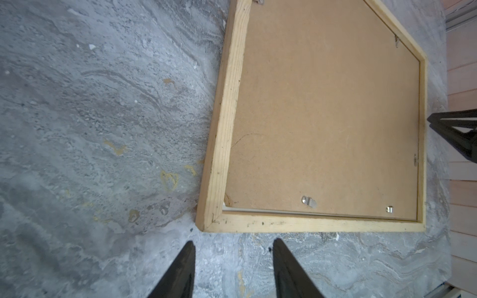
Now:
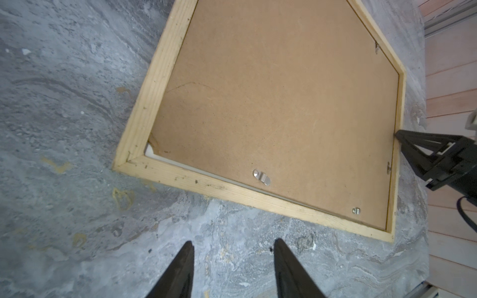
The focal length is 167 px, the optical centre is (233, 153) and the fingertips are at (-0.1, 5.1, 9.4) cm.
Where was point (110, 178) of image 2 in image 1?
[158, 161]
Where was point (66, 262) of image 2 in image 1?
[123, 235]
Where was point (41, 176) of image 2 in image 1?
[104, 156]
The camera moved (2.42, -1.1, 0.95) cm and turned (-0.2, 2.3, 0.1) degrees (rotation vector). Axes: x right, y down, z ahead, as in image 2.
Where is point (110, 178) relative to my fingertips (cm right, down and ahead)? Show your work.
In image 1: (158, 161)
Lens distortion: small
Without the rotation = (158, 161) rotated by (0.2, -2.3, -0.1) degrees = (150, 161)
Parallax in x = 150 - 110 = 40 px
Pixels from centre = 150 - 233 = -83 px
Depth = (focal length · move right - pixels from centre · move ahead) / parallax = (167 · 2.42 - (-83) · 0.95) / 40 = (404.14 - (-78.85)) / 40 = 482.99 / 40 = 12.1 cm
Right of the camera ≈ -8.9 cm
Down from the camera ≈ 1.6 cm
From the fingertips = (right, down, depth) - fingertips = (-8.9, 1.6, 12.1) - (-0.1, 5.1, 9.4) = (-8.8, -3.5, 2.7) cm
Would the fingertips close on that exact spot? no
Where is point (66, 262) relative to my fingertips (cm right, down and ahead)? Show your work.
In image 1: (123, 235)
Lens distortion: small
Without the rotation = (123, 235) rotated by (0.2, -2.3, -0.1) degrees = (113, 237)
Parallax in x = 113 - 66 = 47 px
Pixels from centre = 113 - 233 = -120 px
Depth = (focal length · move right - pixels from centre · move ahead) / parallax = (167 · 2.42 - (-120) · 0.95) / 47 = (404.14 - (-114)) / 47 = 518.14 / 47 = 11.0 cm
Right of the camera ≈ -11.0 cm
Down from the camera ≈ 6.7 cm
From the fingertips = (right, down, depth) - fingertips = (-11.0, 6.7, 11.0) - (-0.1, 5.1, 9.4) = (-10.9, 1.6, 1.6) cm
Would the fingertips close on that exact spot? no
